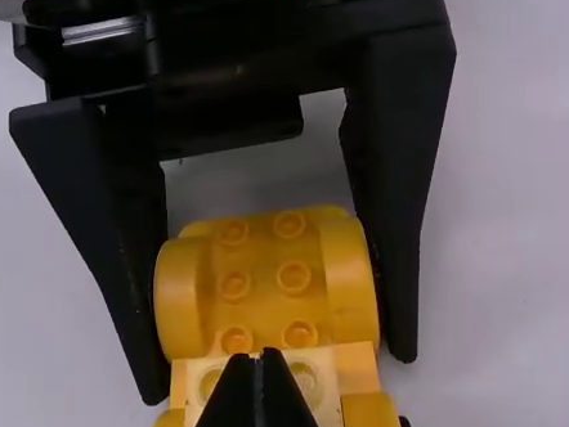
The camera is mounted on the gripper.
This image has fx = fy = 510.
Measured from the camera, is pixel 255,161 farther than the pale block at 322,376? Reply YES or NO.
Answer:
YES.
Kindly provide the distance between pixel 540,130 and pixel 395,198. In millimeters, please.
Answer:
Roughly 80 mm.
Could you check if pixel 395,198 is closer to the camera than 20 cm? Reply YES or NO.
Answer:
YES.
